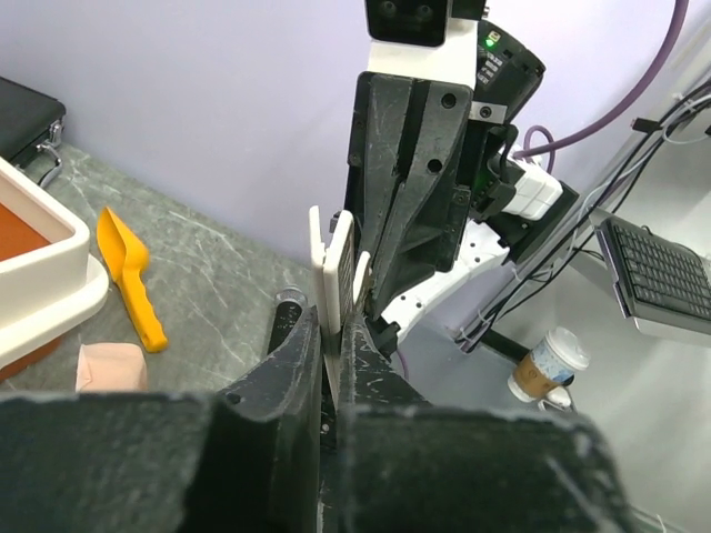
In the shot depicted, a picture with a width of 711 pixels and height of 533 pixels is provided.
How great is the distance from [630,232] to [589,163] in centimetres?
13.3

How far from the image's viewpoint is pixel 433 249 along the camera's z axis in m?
0.244

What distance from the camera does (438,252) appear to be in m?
0.247

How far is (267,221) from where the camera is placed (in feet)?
2.702

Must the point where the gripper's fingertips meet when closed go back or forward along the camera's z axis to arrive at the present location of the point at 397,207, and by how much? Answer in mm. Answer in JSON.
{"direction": "forward", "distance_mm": 55}

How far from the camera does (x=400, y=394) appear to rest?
8.0 centimetres

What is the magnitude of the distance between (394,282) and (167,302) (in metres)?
0.479

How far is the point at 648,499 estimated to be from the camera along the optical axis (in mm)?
1211

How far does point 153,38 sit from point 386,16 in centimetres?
61.9

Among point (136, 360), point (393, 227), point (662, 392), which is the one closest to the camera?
point (393, 227)

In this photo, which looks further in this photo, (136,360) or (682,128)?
(682,128)

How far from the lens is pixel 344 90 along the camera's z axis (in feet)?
2.251

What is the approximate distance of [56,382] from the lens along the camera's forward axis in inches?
17.68

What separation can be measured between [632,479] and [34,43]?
1.665 metres

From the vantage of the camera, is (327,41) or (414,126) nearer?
(414,126)

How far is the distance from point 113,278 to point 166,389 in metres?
0.177

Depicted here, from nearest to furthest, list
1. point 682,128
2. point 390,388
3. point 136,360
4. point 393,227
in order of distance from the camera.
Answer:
point 390,388 → point 393,227 → point 136,360 → point 682,128

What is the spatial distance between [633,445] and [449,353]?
0.677 m

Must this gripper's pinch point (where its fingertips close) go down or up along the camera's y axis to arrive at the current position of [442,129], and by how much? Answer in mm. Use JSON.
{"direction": "up", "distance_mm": 86}

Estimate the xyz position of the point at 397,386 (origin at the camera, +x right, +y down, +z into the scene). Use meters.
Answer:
(0.008, 0.023, 0.084)

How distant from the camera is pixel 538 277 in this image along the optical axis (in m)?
0.786

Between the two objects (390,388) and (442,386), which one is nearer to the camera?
(390,388)

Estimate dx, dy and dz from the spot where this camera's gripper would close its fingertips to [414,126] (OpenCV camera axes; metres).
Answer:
(0.036, -0.089, 0.068)

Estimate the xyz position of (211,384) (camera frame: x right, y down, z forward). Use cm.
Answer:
(-17.7, 14.3, 53.8)

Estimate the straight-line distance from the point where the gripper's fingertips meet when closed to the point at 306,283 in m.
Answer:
0.642

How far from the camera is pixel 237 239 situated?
0.787 meters

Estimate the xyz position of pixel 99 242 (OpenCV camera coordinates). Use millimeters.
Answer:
(-358, -38, 606)
